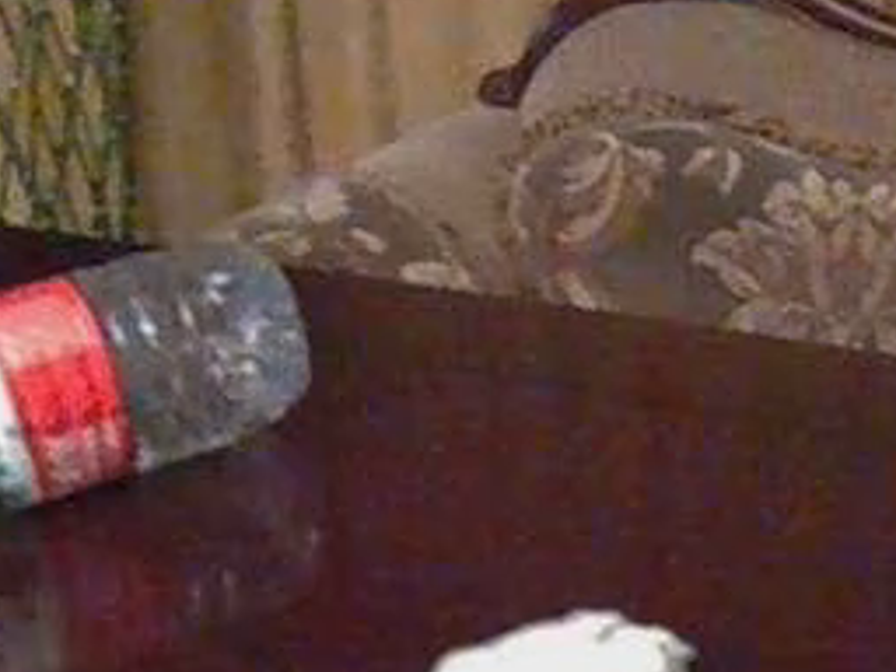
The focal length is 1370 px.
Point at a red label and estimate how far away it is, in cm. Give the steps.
Pixel: (40, 330)
Edge pixels: (24, 287), (97, 480)
Span in the image = sqrt((97 - 24)^2 + (480 - 287)^2) = 206 px
Actual span: about 5.9 cm
Distance from the camera = focal length * actual span / span in the image = 1370 * 5.9 / 206 = 39.2 cm
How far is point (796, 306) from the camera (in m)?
1.40
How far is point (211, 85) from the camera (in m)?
2.60
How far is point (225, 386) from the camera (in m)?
0.42
